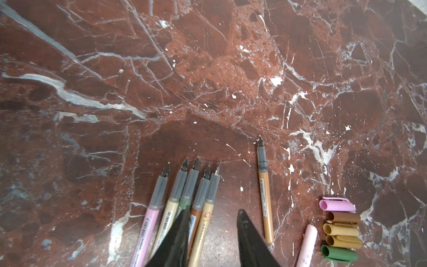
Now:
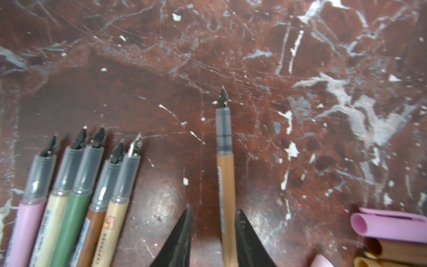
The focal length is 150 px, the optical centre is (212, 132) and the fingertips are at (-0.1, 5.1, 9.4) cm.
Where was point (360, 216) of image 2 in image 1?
[323, 200]
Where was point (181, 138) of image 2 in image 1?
[238, 163]
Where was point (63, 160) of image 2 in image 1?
[176, 178]
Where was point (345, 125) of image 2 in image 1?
[312, 155]
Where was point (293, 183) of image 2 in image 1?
[293, 186]
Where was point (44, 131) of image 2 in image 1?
[156, 161]
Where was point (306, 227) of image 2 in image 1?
[301, 210]
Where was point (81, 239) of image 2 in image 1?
[189, 229]
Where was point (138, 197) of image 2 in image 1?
[217, 200]
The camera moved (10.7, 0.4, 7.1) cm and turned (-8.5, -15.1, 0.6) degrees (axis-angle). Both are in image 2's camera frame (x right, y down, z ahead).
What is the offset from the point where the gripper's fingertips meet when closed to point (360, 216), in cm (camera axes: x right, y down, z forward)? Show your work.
In image 1: (323, 200)
Lens distortion: small
With the camera's turn undone = (323, 200) rotated by (8.5, 15.1, -0.6) degrees = (391, 188)
Disparity in x = 391 - 360 = 31 px
Pixels from centre = 391 - 212 = 179 px
Depth = (focal length · move right - pixels from centre · move ahead) / disparity = (150 · 10.7 - 179 · 7.1) / 31 = (1605 - 1270.9) / 31 = 334.1 / 31 = 10.8 cm
Right of the camera ≈ 10.6 cm
Down from the camera ≈ 5.6 cm
From the fingertips = (right, down, depth) - fingertips = (10.6, 5.6, 10.8) - (-0.1, 5.1, 9.4) = (10.7, 0.5, 1.4) cm
Between the fingers? no
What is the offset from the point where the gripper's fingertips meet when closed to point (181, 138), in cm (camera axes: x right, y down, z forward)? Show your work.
In image 1: (238, 163)
Lens distortion: small
With the camera's turn undone = (238, 163) rotated by (8.5, 15.1, -0.6) degrees = (281, 141)
Disparity in x = 281 - 181 = 100 px
Pixels from centre = 281 - 212 = 69 px
Depth = (focal length · move right - pixels from centre · move ahead) / disparity = (150 · 10.7 - 69 · 7.1) / 100 = (1605 - 489.9) / 100 = 1115.1 / 100 = 11.2 cm
Right of the camera = (x - centre x) · depth / focal length = (181 - 212) · 11.2 / 150 = -2.3 cm
Down from the camera = (y - centre y) · depth / focal length = (138 - 132) · 11.2 / 150 = 0.4 cm
From the fingertips = (right, down, depth) - fingertips = (-2.3, 0.4, 11.2) - (-0.1, 5.1, 9.4) = (-2.2, -4.7, 1.8) cm
Between the fingers? no
